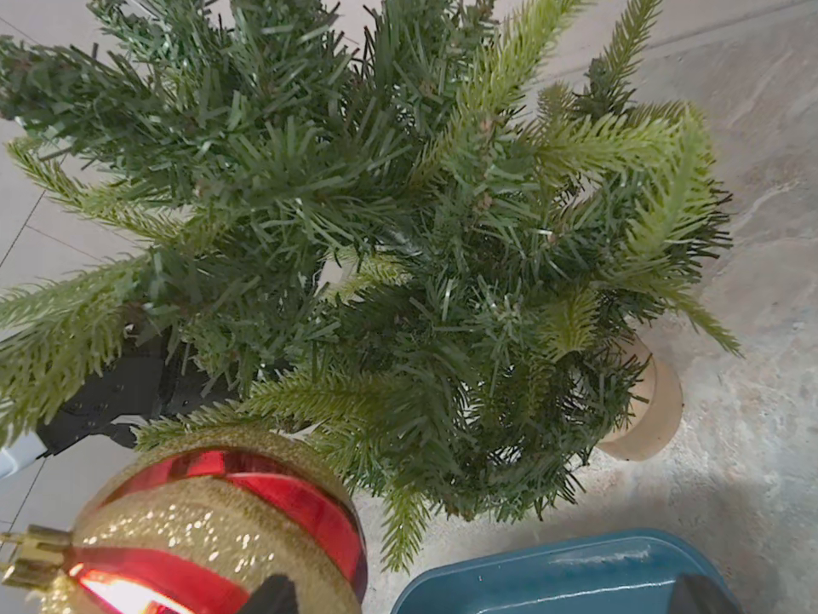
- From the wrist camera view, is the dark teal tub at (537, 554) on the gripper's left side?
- No.
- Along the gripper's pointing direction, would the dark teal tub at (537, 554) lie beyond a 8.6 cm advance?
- Yes.
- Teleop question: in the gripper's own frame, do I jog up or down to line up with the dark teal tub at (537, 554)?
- Down.
